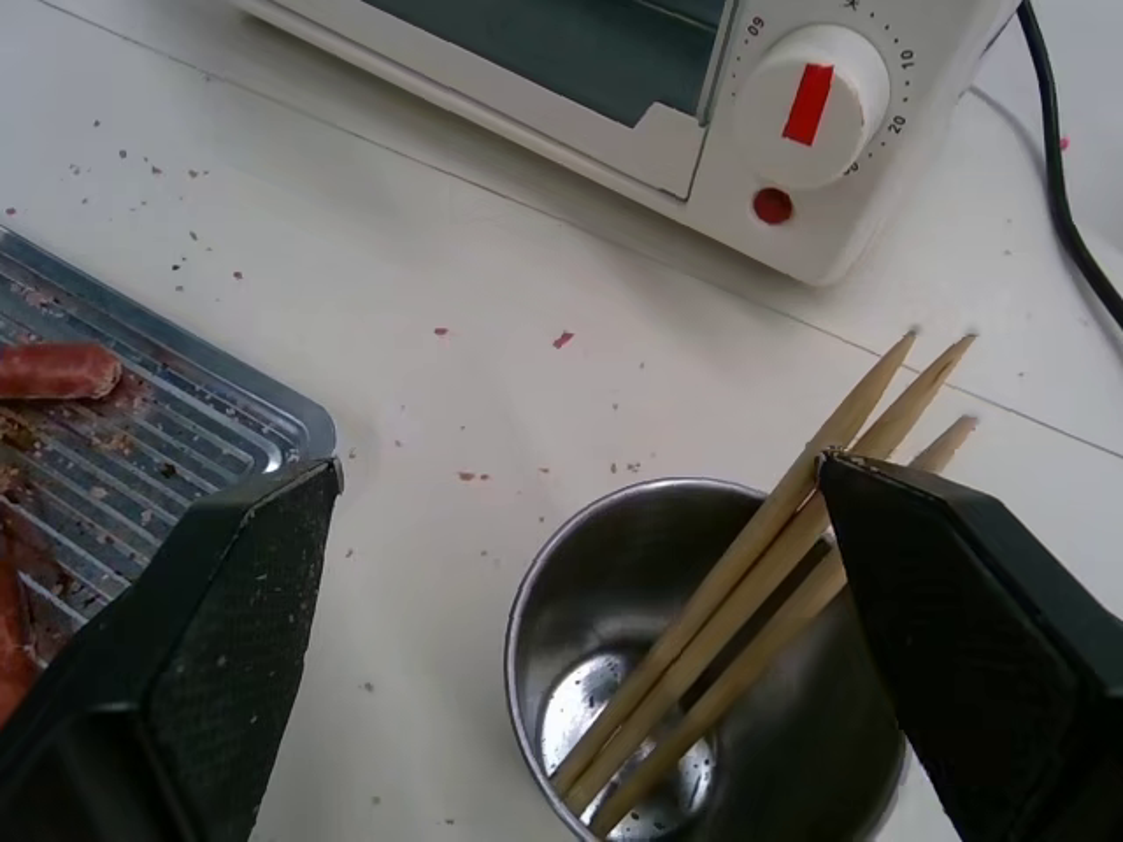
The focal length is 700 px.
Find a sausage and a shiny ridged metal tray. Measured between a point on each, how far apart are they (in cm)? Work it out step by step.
Sausage: at (44, 369), depth ≈ 21.1 cm
Shiny ridged metal tray: at (99, 474), depth ≈ 20.5 cm
Gap across the image ≈ 3.8 cm
Depth gap = 21.1 - 20.5 = 0.6 cm
Straight-line distance = sqrt(gap across the image^2 + depth gap^2) = sqrt(3.8^2 + 0.6^2) = 3.8 cm
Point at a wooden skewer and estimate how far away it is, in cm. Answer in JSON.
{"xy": [734, 570], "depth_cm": 13.3}
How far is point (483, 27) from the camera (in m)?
0.266
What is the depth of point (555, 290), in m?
0.272
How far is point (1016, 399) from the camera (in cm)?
25.3
